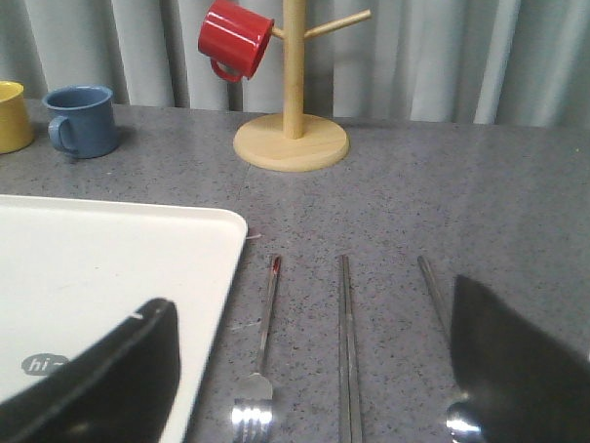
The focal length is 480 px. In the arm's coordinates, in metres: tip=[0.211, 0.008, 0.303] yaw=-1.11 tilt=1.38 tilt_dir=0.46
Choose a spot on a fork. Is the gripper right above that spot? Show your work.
Fork: pixel (252, 413)
Where the gripper would land: below the picture
Gap right in the picture: about -0.046 m
Gap up in the picture: about 0.108 m
Picture right, in the arm's axes = (cos(yaw), sin(yaw)) = (cos(-1.11), sin(-1.11)) = (0.445, -0.896)
Picture up, in the arm's axes = (-sin(yaw), cos(yaw)) = (0.896, 0.445)
Move = gap right * picture right + gap up * picture up = -0.046 * (0.445, -0.896) + 0.108 * (0.896, 0.445) = (0.076, 0.089) m
Target = tip + move = (0.211, 0.008) + (0.076, 0.089) = (0.287, 0.097) m
Distance to move = sqrt(0.076^2 + 0.089^2) = 0.117 m
Lined up (within 0.02 m)? 0.117 >= 0.02, so no
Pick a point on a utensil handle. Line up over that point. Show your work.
Utensil handle: pixel (276, 260)
Where the gripper would land: below the picture
Gap right in the picture: about -0.039 m
Gap up in the picture: about 0.254 m
Picture right, in the arm's axes = (cos(yaw), sin(yaw)) = (cos(-1.11), sin(-1.11)) = (0.445, -0.896)
Picture up, in the arm's axes = (-sin(yaw), cos(yaw)) = (0.896, 0.445)
Move = gap right * picture right + gap up * picture up = -0.039 * (0.445, -0.896) + 0.254 * (0.896, 0.445) = (0.210, 0.148) m
Target = tip + move = (0.211, 0.008) + (0.210, 0.148) = (0.421, 0.156) m
Distance to move = sqrt(0.210^2 + 0.148^2) = 0.257 m
Lined up before moving (within 0.02 m)? 0.257 >= 0.02, so no
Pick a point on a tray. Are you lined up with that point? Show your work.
Tray: pixel (83, 262)
Where the gripper would land: below the picture
Gap right in the picture: about -0.204 m
Gap up in the picture: about 0.245 m
Picture right, in the arm's axes = (cos(yaw), sin(yaw)) = (cos(-1.11), sin(-1.11)) = (0.445, -0.896)
Picture up, in the arm's axes = (-sin(yaw), cos(yaw)) = (0.896, 0.445)
Move = gap right * picture right + gap up * picture up = -0.204 * (0.445, -0.896) + 0.245 * (0.896, 0.445) = (0.129, 0.292) m
Target = tip + move = (0.211, 0.008) + (0.129, 0.292) = (0.340, 0.300) m
Distance to move = sqrt(0.129^2 + 0.292^2) = 0.319 m
Lined up (within 0.02 m)? 0.319 >= 0.02, so no
